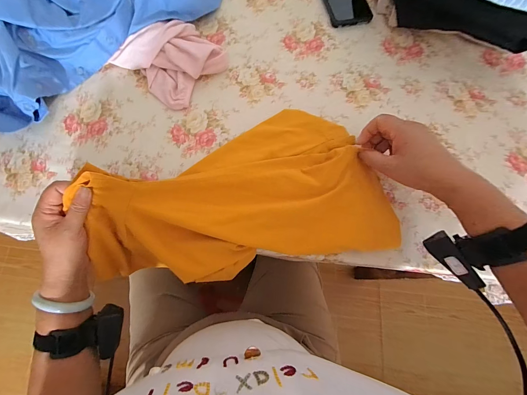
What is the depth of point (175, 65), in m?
0.438
